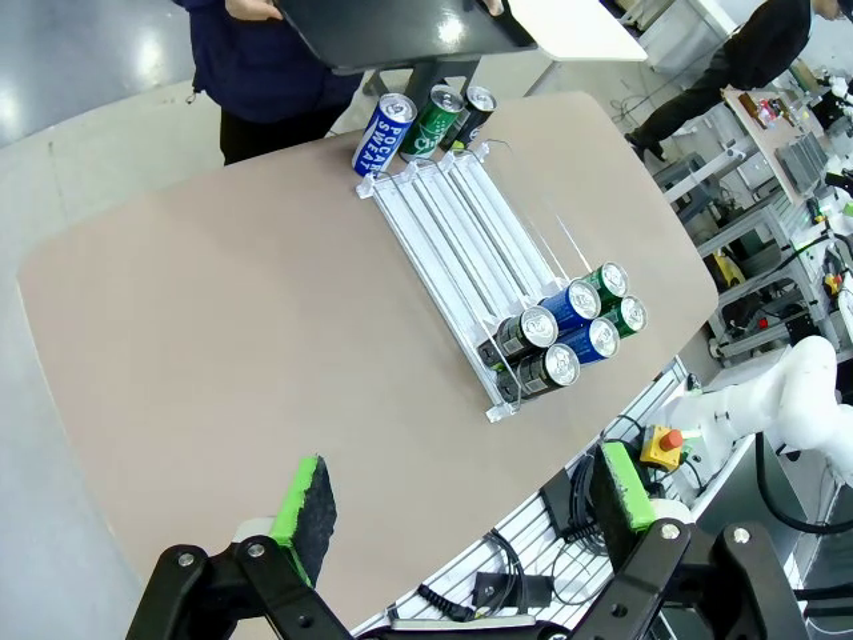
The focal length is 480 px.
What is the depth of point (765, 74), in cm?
164.3
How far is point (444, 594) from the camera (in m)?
0.679
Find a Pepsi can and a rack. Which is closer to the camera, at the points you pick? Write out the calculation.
Pepsi can: at (593, 343), depth ≈ 56.9 cm
Rack: at (484, 263), depth ≈ 71.0 cm
Depths: 56.9 < 71.0
Answer: Pepsi can
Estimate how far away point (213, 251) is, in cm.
55.7
